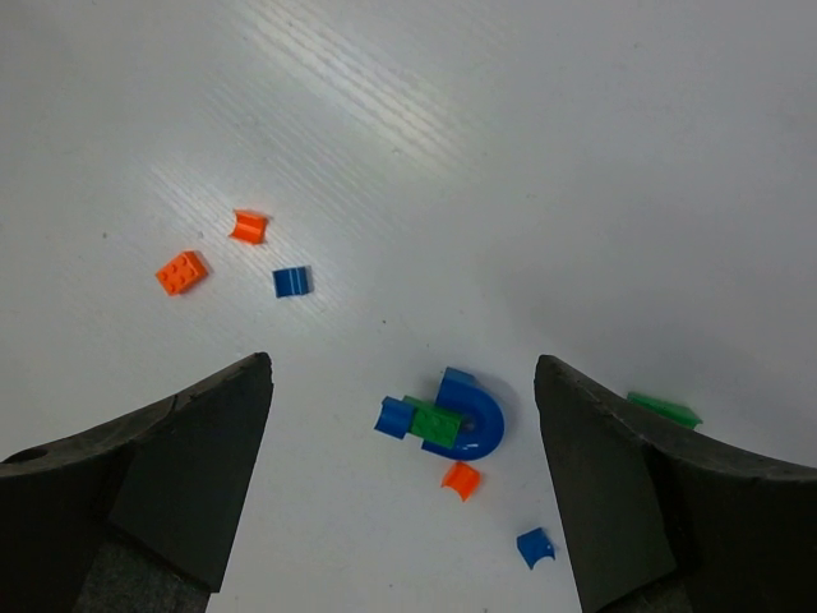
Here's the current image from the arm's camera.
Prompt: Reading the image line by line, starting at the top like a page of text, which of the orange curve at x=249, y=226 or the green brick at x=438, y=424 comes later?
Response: the green brick

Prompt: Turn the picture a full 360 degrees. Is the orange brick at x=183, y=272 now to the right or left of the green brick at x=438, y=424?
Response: left

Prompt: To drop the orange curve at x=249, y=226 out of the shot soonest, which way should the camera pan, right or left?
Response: right

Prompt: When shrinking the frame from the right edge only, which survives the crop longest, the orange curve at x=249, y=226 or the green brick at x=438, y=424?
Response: the orange curve

